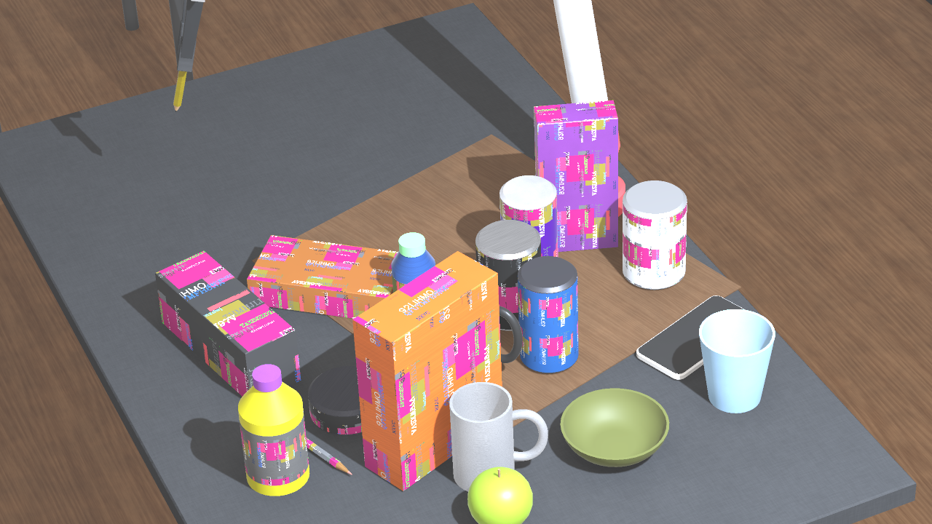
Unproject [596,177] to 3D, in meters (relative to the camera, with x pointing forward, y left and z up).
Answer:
(2.847, -0.153, 0.098)

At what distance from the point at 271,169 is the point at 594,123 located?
1.571ft

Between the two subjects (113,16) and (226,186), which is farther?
(113,16)

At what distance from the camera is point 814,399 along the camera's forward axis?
2680mm

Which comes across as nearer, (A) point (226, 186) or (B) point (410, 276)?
(B) point (410, 276)

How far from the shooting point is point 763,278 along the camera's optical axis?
4.261 metres

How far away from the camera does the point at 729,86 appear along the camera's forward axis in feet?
15.577

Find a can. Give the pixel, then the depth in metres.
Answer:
(654, 234), 2.790 metres

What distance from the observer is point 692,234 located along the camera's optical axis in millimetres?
4370

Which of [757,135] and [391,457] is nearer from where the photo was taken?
[391,457]

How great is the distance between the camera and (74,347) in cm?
418.1

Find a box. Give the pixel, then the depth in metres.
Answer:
[580, 170], 2.839 metres

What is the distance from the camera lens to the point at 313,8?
5.041m

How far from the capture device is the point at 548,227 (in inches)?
110.47

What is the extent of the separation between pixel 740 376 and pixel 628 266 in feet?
0.876

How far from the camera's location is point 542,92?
3188 millimetres

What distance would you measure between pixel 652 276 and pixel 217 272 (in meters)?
0.502

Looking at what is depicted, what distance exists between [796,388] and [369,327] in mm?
516

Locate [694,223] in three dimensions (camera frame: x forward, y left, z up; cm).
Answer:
(439.8, -41.3, 7.0)
